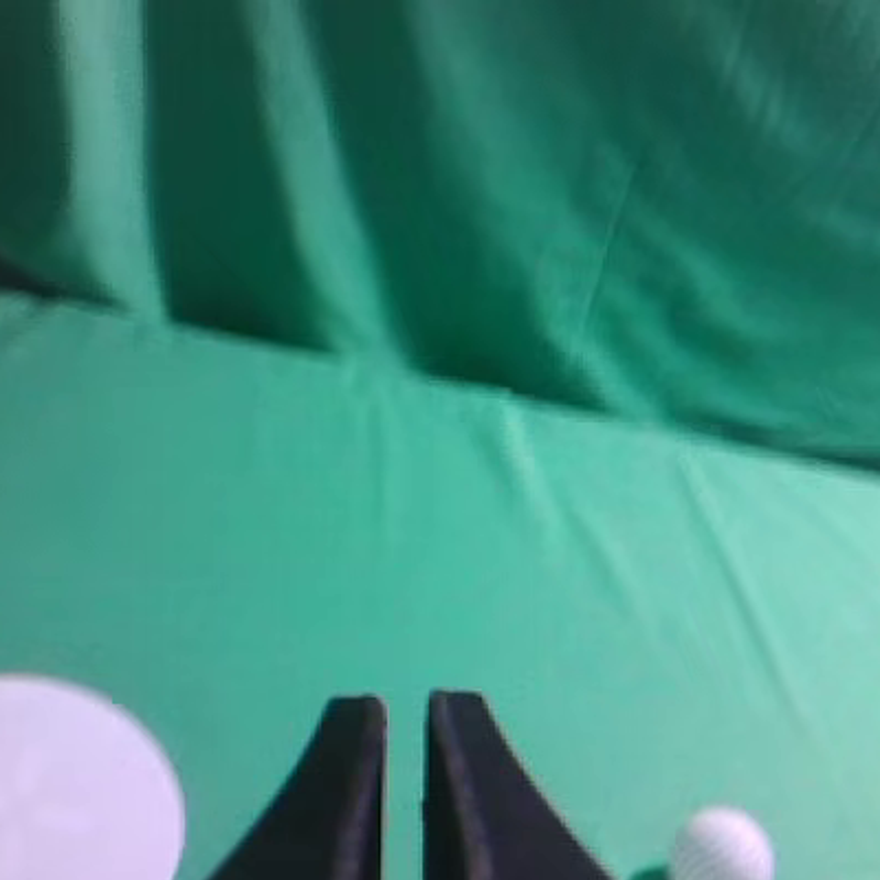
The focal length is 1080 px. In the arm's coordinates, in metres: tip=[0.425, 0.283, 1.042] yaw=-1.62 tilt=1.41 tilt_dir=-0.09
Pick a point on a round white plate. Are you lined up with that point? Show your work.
Round white plate: pixel (9, 812)
Going straight down, the gripper lands: below the image
Gap right in the image ≈ -0.079 m
Gap up in the image ≈ 0.184 m
Image right, in the arm's axes = (cos(yaw), sin(yaw)) = (cos(-1.62), sin(-1.62)) = (-0.049, -0.999)
Image up, in the arm's axes = (-sin(yaw), cos(yaw)) = (0.999, -0.049)
Move = gap right * image right + gap up * image up = -0.079 * (-0.049, -0.999) + 0.184 * (0.999, -0.049) = (0.188, 0.070) m
Target = tip + move = (0.425, 0.283) + (0.188, 0.070) = (0.613, 0.353) m
Distance to move = sqrt(0.188^2 + 0.070^2) = 0.201 m
Lined up (within 0.02 m)? 0.201 >= 0.02, so no
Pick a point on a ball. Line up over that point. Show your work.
Ball: pixel (724, 856)
Going straight down, the gripper lands: below the image
Gap right in the image ≈ 0.185 m
Gap up in the image ≈ 0.202 m
Image right, in the arm's axes = (cos(yaw), sin(yaw)) = (cos(-1.62), sin(-1.62)) = (-0.049, -0.999)
Image up, in the arm's axes = (-sin(yaw), cos(yaw)) = (0.999, -0.049)
Move = gap right * image right + gap up * image up = 0.185 * (-0.049, -0.999) + 0.202 * (0.999, -0.049) = (0.193, -0.195) m
Target = tip + move = (0.425, 0.283) + (0.193, -0.195) = (0.618, 0.088) m
Distance to move = sqrt(0.193^2 + (-0.195)^2) = 0.274 m
Lined up before moving (within 0.02 m)? 0.274 >= 0.02, so no
